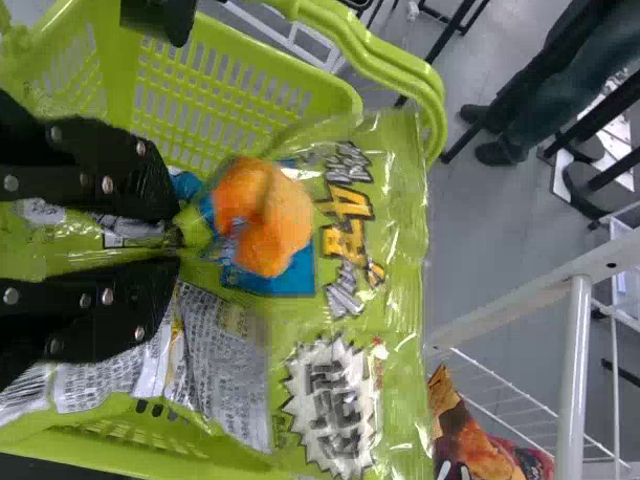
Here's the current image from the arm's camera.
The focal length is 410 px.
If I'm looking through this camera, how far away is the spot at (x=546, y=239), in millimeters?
1892 millimeters

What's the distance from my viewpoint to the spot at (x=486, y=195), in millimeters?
1932 millimeters

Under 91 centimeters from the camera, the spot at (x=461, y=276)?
no

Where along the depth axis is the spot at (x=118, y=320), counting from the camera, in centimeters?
13.1 centimeters

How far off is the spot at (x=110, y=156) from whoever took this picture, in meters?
0.129 meters

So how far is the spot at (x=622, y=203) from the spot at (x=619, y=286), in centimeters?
63.6 centimeters

